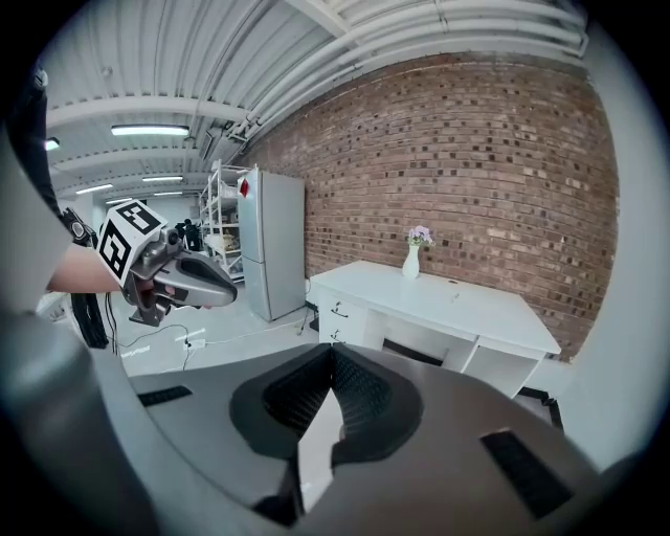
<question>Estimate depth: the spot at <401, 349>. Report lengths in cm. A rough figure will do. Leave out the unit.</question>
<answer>127</answer>
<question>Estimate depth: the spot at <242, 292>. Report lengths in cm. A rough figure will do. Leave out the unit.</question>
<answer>238</answer>
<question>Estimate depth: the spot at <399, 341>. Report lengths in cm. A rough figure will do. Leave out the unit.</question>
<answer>127</answer>
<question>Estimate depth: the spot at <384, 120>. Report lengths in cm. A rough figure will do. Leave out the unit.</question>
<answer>101</answer>
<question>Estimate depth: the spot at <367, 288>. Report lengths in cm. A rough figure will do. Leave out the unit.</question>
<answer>87</answer>
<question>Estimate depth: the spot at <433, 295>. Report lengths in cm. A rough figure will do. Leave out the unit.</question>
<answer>77</answer>
